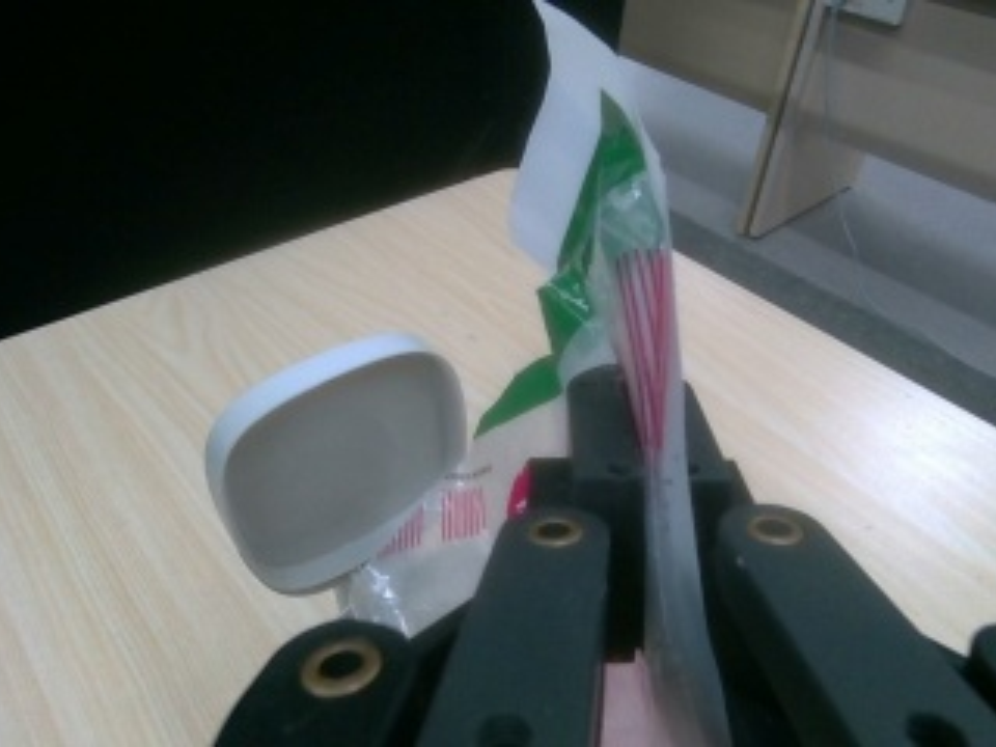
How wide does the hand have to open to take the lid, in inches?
Approximately 2.9 in
